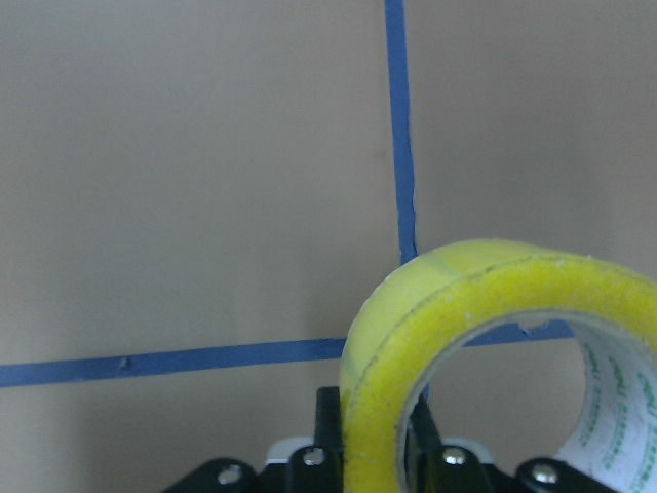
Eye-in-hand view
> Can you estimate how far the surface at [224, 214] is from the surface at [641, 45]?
8.0 inches.
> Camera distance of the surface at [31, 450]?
7.8 inches.
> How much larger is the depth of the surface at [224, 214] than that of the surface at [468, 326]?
3.0 inches.
